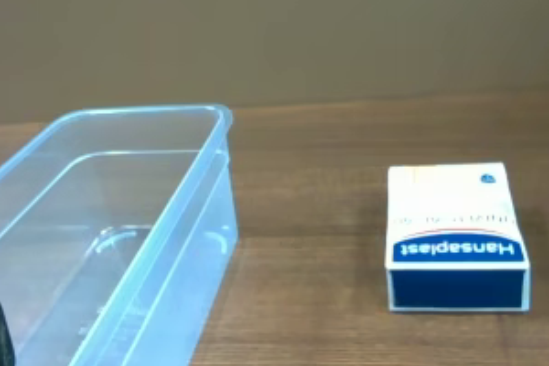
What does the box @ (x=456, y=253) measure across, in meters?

0.076 meters

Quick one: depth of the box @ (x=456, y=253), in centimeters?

33.7 centimeters

